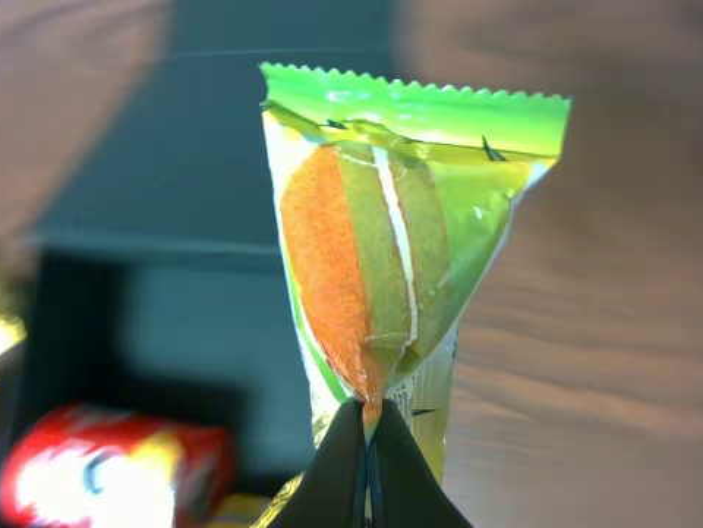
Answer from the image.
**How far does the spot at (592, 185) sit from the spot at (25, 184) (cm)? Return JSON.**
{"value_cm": 42.4}

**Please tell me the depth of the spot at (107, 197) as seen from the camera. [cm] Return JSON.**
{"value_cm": 28.4}

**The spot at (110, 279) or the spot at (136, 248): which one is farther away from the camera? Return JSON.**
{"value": "spot at (110, 279)"}

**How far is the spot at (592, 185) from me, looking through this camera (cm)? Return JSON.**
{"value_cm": 29.3}

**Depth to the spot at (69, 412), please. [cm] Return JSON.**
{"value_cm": 28.9}

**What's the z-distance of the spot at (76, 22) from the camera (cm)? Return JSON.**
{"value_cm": 40.0}

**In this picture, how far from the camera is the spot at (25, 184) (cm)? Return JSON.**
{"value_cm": 38.5}

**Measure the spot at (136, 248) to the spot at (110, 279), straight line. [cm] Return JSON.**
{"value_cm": 7.6}

